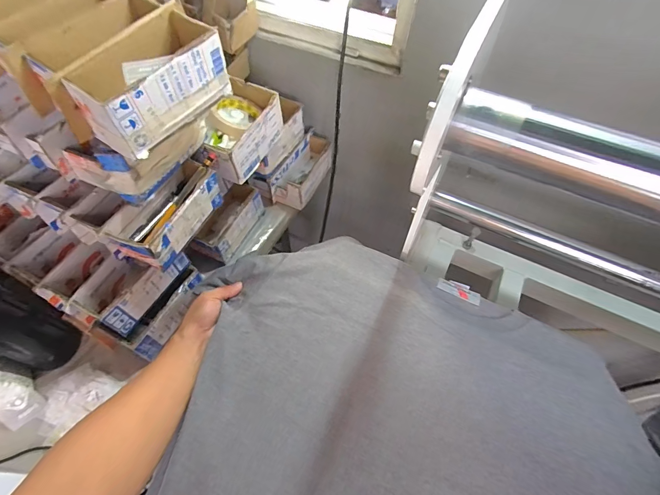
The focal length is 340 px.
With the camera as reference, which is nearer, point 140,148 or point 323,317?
point 140,148

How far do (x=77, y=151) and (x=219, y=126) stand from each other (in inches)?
8.91

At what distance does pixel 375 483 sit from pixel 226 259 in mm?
453

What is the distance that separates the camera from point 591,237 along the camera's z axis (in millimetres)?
731

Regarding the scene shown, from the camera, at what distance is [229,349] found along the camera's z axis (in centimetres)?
46.5

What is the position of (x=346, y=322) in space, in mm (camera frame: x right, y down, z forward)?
(24, 105, 476)

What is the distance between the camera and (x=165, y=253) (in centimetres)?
46.6

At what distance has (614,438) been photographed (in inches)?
16.20

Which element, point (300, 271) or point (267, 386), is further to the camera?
point (300, 271)

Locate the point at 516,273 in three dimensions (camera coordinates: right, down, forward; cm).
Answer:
(36.7, 5.1, 66.7)

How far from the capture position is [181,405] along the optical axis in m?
0.413

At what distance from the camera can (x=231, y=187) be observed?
0.713 m

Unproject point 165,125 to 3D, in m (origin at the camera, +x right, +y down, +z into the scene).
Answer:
(-0.185, -0.137, 0.382)

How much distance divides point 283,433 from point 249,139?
0.434 m

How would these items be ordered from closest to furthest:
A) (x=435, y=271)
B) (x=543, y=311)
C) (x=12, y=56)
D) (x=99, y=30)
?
(x=12, y=56) → (x=99, y=30) → (x=435, y=271) → (x=543, y=311)

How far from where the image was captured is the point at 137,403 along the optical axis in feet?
1.231

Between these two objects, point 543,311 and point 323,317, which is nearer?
point 323,317

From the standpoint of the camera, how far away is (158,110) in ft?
1.200

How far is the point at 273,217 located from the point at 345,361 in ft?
1.279

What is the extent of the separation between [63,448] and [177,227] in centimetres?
26.3

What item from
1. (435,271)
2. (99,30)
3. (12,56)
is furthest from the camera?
(435,271)

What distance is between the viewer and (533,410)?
0.421 m

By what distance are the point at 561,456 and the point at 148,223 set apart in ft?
2.026
